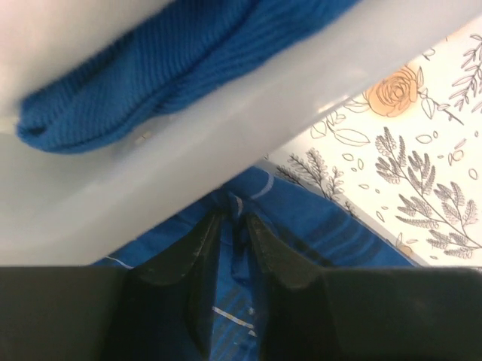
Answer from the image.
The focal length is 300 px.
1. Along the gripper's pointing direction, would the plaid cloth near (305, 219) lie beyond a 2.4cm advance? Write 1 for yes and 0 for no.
0
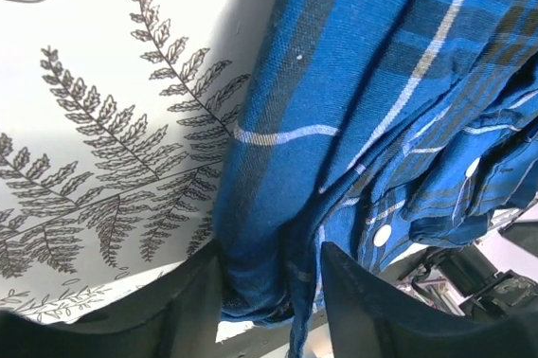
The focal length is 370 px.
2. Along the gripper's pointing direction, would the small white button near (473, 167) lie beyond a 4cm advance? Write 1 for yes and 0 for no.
1
